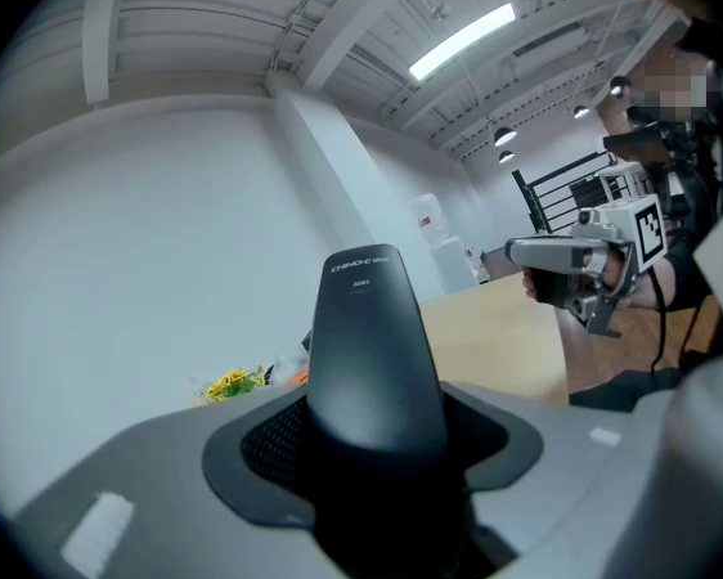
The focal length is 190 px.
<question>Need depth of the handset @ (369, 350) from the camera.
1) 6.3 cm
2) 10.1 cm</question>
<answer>2</answer>
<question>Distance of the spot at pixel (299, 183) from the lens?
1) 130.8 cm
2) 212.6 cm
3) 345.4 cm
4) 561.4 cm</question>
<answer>1</answer>
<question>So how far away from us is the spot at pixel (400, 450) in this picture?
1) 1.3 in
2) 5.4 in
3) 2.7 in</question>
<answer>3</answer>
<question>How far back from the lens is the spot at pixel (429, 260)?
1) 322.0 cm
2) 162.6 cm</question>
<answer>2</answer>
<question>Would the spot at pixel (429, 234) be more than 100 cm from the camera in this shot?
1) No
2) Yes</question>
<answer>2</answer>
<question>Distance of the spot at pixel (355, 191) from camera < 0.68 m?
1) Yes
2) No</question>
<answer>2</answer>
